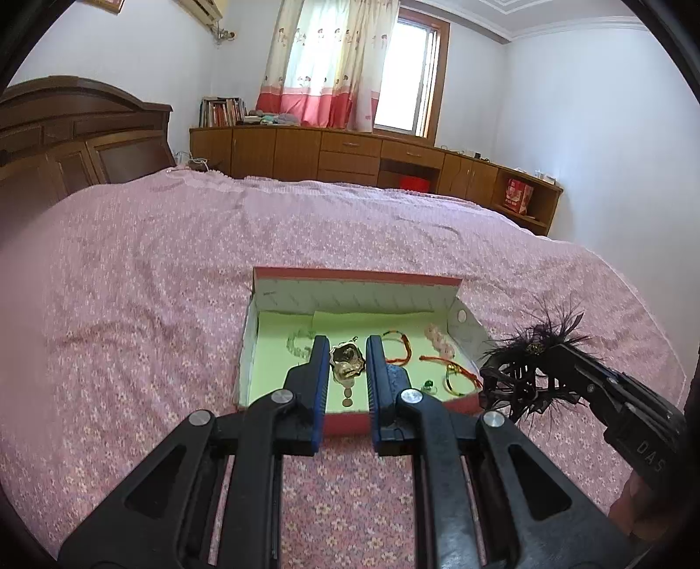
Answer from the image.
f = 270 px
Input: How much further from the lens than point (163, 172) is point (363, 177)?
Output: 1.23 m
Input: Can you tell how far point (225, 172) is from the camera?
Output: 1.96 m
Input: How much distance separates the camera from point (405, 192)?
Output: 1.34 m
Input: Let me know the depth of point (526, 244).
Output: 0.63 m
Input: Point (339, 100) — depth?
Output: 1.96 m
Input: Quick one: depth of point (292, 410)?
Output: 0.07 m
